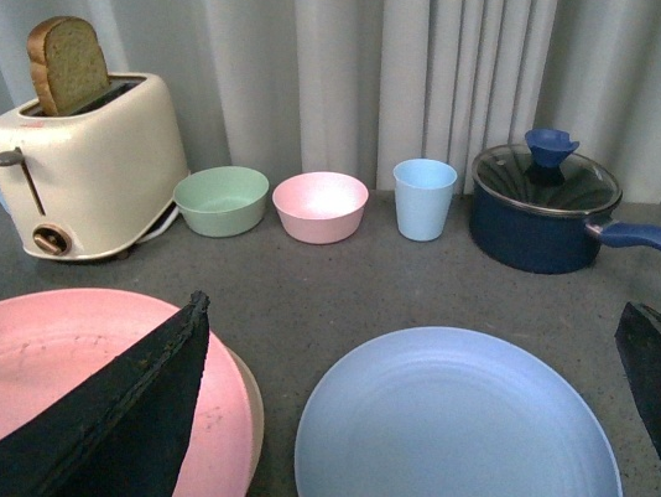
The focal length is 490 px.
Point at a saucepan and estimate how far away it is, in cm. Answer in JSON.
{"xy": [546, 200], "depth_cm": 52.1}
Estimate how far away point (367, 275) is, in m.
0.55
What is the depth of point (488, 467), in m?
0.35
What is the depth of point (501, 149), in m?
0.62
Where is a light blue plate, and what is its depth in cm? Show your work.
Location: (427, 410)
Endpoints: (303, 412), (591, 412)
Size in the image = 591 - 303 = 288 px
True size: about 21.5 cm
Distance = focal length * true size / size in the image = 490 * 21.5 / 288 = 36.6 cm
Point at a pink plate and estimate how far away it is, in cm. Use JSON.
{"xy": [40, 342], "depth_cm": 37.1}
